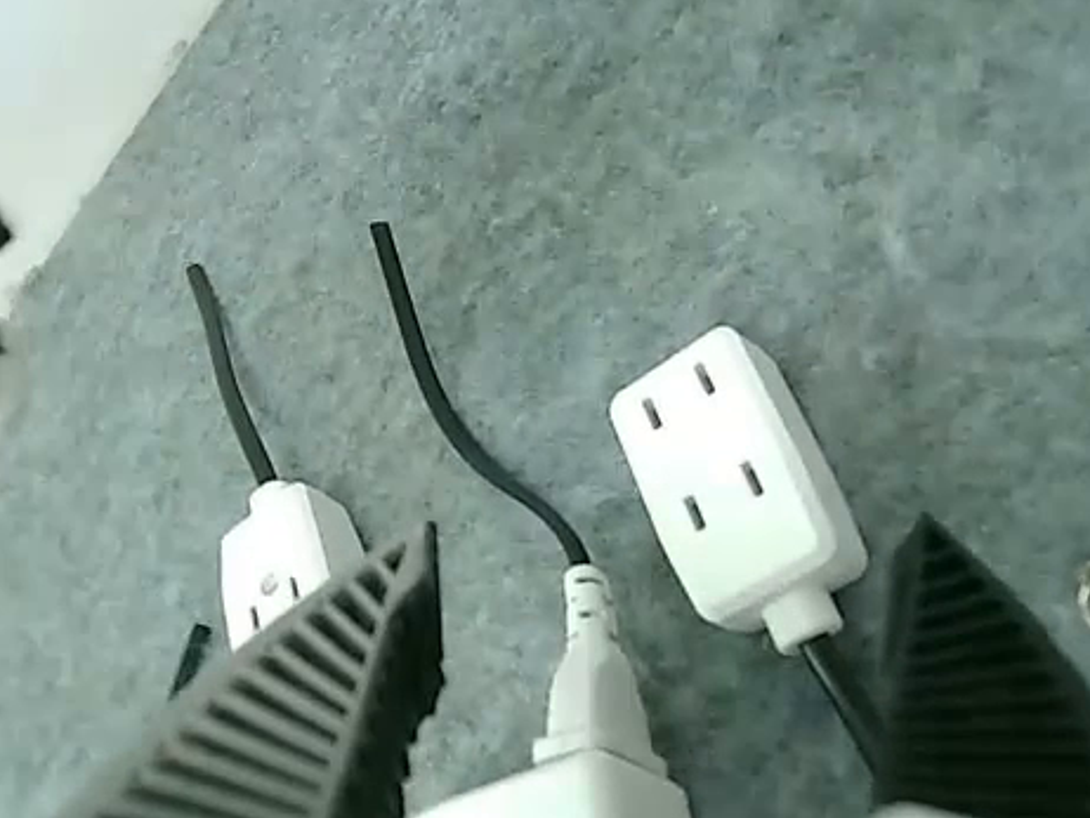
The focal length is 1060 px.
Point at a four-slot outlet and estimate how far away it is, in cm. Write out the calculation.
Pixel: (732, 475)
Endpoints: (670, 356), (812, 639)
Apparent span = √((812 - 670)² + (639 - 356)²) = 317 px
Real span ≈ 5.6 cm
Depth = focal length · real span / apparent span = 1060 · 5.6 / 317 = 18.7 cm
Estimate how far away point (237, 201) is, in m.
0.370
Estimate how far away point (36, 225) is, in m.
0.438
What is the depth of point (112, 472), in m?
0.335
